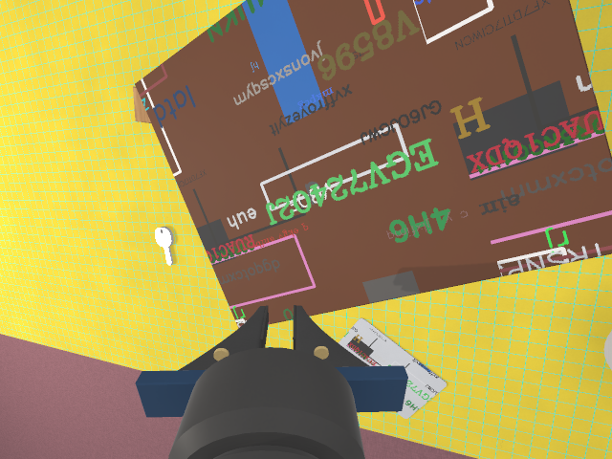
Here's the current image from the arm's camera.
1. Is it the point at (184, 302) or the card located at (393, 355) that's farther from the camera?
Between the point at (184, 302) and the card located at (393, 355), the more distant from the lens is the point at (184, 302).
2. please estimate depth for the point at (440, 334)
The point at (440, 334) has a depth from the camera of 9.2 inches.
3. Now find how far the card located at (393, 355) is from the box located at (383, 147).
The card located at (393, 355) lies at a distance from the box located at (383, 147) of about 7.2 inches.
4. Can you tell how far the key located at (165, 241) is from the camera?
Measured from the camera, the key located at (165, 241) is 12.0 inches away.
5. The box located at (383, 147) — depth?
The box located at (383, 147) has a depth from the camera of 5.8 inches.
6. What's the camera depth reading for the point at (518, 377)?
In camera coordinates, the point at (518, 377) has a depth of 8.7 inches.
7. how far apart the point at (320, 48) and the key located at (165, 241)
Measured in 3D, the distance from the point at (320, 48) to the key located at (165, 241) is 9.4 inches.
